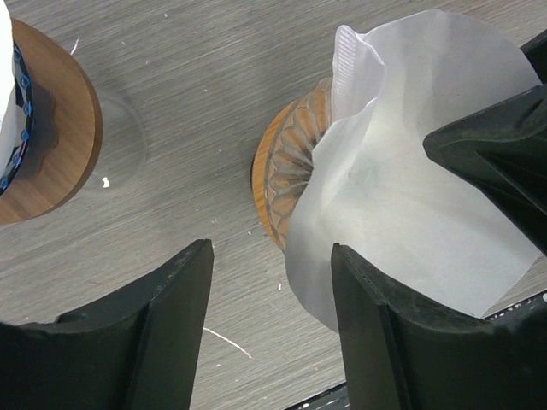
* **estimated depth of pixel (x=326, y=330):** 0.352 meters
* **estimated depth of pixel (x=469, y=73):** 0.126 meters
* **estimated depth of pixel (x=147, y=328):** 0.075 meters
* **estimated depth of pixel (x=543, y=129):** 0.093 meters
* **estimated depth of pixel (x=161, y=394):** 0.085 meters
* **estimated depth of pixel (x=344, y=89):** 0.128 meters
